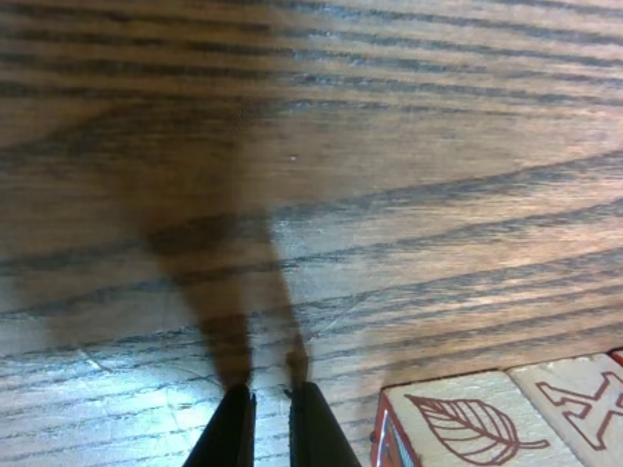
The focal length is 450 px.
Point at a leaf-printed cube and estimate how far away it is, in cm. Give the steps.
Position in the image: (466, 442)
Edge pixels: (376, 433), (554, 433)
Span in pixels = 554 - 376 = 178 px
Physical span ~ 3.7 cm
Distance = focal length * physical span / span in pixels = 450 * 3.7 / 178 = 9.4 cm
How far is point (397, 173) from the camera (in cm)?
7.6
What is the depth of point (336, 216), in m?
0.08
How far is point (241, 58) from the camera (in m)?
0.06
